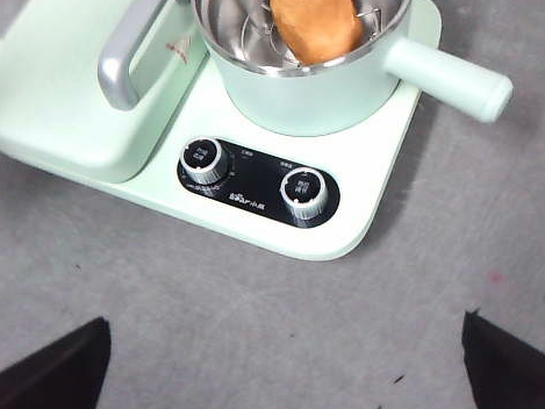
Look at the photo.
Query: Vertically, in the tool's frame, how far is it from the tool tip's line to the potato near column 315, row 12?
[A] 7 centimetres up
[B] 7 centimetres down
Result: [A]
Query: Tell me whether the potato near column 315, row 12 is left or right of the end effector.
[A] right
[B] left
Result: [A]
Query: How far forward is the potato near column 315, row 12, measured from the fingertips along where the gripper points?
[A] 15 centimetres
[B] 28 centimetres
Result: [B]
